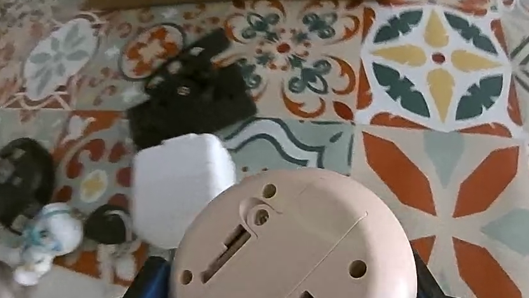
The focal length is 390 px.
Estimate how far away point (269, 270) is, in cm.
9.4
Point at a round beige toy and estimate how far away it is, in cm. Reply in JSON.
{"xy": [295, 279], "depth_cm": 9.1}
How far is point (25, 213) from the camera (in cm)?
18.5
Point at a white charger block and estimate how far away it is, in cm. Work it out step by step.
Location: (175, 176)
Edge pixels: (133, 226), (215, 135)
Apparent size = sqrt((215 - 133)^2 + (226 - 135)^2) = 122 px
Physical size: about 5.4 cm
Distance from the camera = focal length * physical size / apparent size = 390 * 5.4 / 122 = 17.3 cm
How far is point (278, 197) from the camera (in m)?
0.10
